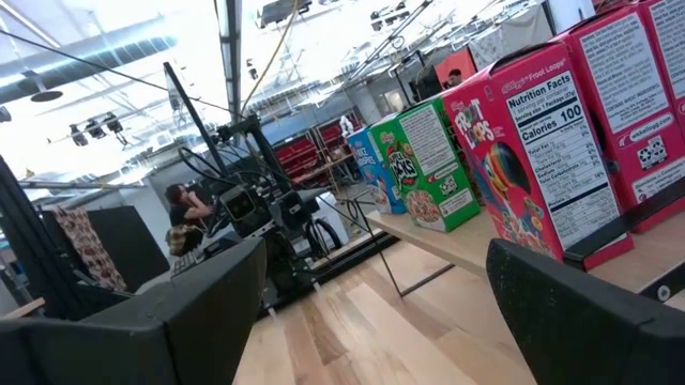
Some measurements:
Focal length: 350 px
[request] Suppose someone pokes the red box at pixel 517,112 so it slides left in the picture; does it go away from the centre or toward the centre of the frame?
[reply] toward the centre
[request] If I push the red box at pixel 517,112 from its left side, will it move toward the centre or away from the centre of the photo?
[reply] away from the centre
